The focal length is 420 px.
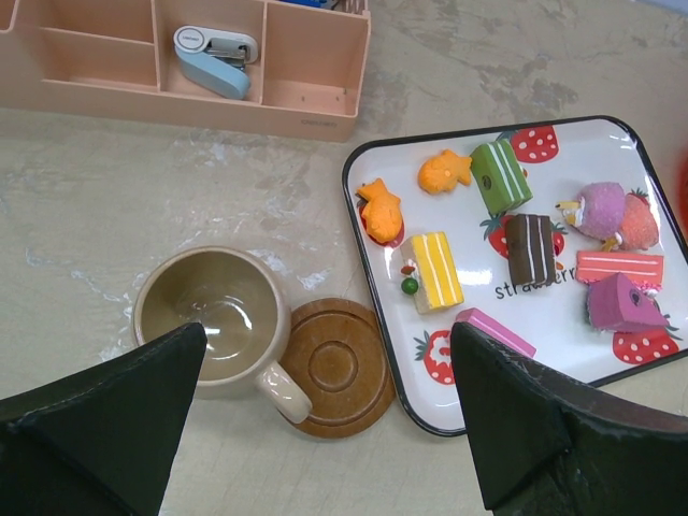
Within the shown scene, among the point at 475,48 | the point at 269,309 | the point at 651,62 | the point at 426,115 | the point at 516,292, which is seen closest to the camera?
the point at 269,309

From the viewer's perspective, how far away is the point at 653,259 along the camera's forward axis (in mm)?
388

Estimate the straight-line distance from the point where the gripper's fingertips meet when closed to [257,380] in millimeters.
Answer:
127

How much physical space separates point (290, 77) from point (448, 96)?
0.551 feet

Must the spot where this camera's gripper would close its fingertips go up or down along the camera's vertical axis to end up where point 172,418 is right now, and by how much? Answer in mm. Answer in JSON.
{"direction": "down", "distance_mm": 20}

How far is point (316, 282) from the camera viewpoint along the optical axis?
14.15 inches

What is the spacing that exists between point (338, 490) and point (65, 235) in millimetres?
291

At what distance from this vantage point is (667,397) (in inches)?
15.97

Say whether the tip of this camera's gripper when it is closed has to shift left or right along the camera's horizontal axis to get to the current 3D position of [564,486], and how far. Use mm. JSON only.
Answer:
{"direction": "right", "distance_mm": 46}

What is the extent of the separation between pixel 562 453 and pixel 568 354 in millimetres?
365

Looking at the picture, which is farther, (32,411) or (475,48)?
(475,48)

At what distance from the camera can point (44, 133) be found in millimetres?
341

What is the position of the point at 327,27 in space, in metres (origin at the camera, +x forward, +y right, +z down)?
(0.341, -0.018, -0.192)

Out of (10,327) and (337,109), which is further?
(337,109)

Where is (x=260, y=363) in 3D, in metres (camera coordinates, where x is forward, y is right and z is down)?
(0.252, -0.053, 0.062)

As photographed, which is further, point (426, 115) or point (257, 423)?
point (426, 115)

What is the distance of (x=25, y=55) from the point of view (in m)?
0.288

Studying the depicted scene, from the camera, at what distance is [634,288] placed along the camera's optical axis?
380 millimetres

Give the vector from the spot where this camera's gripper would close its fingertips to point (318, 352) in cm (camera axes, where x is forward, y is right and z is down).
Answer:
(19.0, -1.7, 4.8)

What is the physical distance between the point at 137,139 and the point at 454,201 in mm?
293

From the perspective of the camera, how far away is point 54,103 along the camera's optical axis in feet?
1.103

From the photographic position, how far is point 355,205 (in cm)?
37.3

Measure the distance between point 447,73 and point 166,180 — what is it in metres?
0.310

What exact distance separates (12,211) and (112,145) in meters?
0.090

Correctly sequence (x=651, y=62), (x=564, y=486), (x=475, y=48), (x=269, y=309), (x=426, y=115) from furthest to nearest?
(x=651, y=62) > (x=475, y=48) > (x=426, y=115) > (x=269, y=309) > (x=564, y=486)

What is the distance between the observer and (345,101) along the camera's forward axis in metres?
0.410

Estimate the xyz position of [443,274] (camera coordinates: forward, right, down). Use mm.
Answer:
(354, 79, 11)
